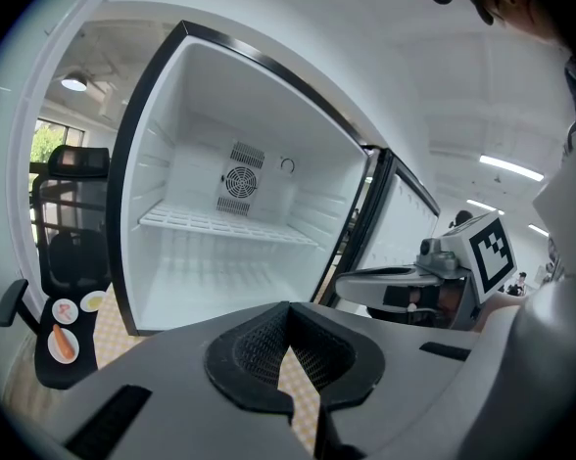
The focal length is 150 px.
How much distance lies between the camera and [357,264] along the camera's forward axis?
1.022ft

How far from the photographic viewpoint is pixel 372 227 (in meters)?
0.293

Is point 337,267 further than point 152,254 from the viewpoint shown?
Yes

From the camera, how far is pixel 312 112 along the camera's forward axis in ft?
0.641

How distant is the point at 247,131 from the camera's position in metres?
0.324

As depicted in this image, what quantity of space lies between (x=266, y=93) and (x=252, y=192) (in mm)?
252

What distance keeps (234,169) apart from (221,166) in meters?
0.032

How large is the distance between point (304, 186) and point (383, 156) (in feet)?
0.749

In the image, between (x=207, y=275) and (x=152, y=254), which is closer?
(x=152, y=254)

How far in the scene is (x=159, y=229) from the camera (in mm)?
275

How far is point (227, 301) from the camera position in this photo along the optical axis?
298 mm

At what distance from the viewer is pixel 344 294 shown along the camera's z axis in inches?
5.92

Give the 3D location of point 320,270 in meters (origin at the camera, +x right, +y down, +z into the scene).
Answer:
(0.080, 0.099, 0.350)

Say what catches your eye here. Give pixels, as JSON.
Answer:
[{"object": "window", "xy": [53, 138]}]

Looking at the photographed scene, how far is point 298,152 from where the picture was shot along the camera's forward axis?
1.274 feet

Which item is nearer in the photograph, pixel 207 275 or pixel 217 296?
pixel 217 296

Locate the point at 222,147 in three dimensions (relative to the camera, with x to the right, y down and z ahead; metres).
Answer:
(-0.157, -0.201, 0.313)

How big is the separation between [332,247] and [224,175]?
315 mm
